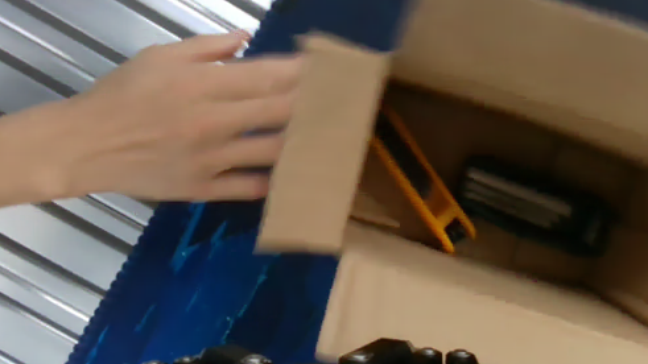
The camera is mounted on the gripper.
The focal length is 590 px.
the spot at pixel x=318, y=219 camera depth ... 292 mm
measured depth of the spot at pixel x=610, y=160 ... 441 mm
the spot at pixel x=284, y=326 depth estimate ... 452 mm
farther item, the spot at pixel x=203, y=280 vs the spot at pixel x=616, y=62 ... the spot at pixel x=203, y=280
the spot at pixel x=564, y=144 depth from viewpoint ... 443 mm
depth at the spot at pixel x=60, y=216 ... 438 mm
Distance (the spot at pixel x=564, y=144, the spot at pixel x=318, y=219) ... 238 mm
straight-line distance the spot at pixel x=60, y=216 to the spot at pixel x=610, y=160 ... 406 mm
